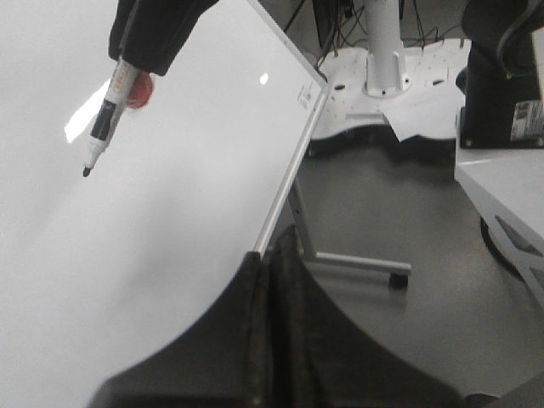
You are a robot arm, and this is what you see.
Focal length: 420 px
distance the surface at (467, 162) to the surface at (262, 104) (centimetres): 29.9
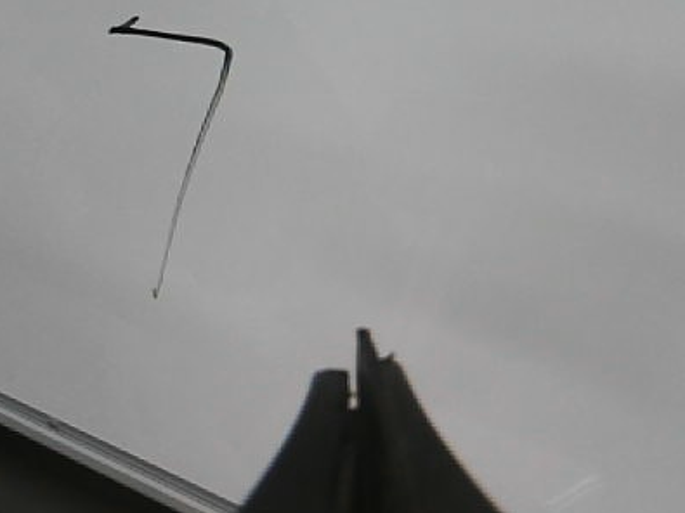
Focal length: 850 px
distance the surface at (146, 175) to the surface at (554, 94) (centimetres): 21.1
